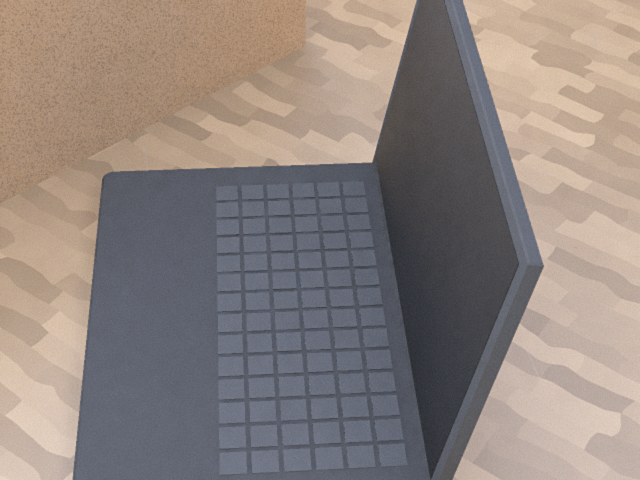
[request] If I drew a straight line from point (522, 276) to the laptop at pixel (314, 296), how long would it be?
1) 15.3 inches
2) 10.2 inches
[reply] 2) 10.2 inches
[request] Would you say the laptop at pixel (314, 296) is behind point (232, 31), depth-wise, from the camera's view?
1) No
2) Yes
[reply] 1) No
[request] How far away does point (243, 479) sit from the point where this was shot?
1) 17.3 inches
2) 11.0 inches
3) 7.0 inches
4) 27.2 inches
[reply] 4) 27.2 inches
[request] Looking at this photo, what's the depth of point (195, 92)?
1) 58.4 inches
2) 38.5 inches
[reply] 2) 38.5 inches
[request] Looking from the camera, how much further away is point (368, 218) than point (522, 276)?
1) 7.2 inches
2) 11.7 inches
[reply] 2) 11.7 inches
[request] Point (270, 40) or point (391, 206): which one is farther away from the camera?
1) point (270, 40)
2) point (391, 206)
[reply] 1) point (270, 40)
